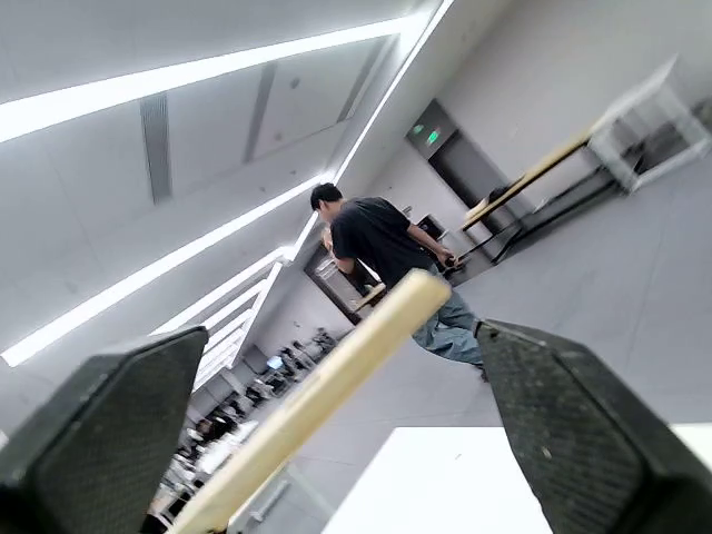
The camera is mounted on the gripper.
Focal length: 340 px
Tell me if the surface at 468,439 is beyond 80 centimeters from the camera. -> no
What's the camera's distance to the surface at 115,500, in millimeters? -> 69
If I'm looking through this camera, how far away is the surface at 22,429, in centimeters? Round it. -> 6
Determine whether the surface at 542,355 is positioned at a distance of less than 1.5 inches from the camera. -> no
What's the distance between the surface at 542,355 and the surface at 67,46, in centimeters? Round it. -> 224
